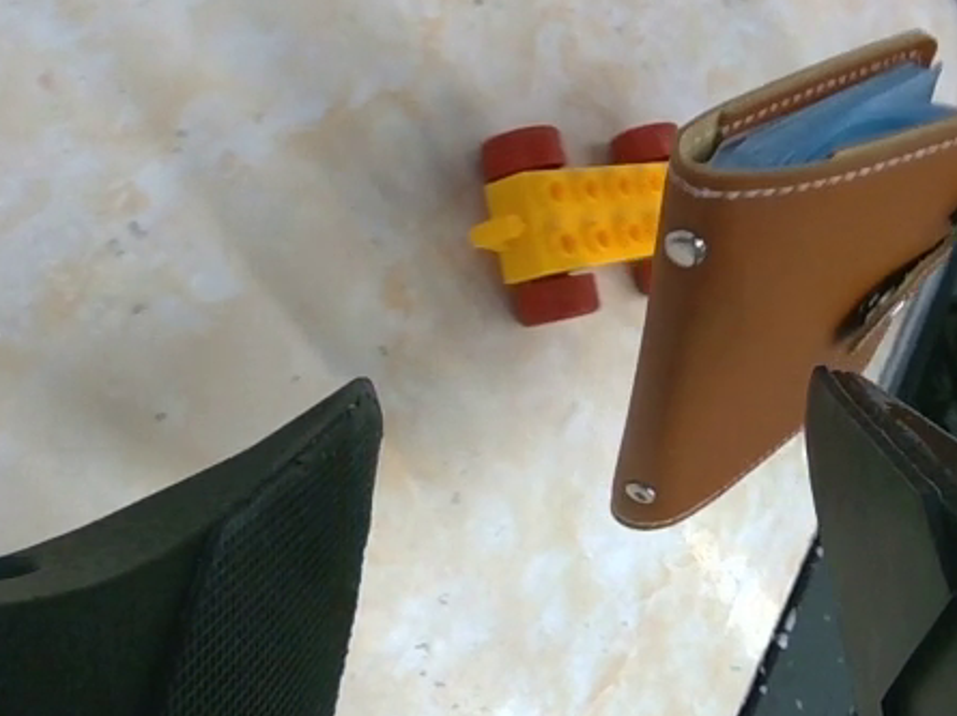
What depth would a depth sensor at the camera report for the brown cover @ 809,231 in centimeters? 15.6 cm from the camera.
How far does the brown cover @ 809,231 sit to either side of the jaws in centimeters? Probably 3.4 cm right.
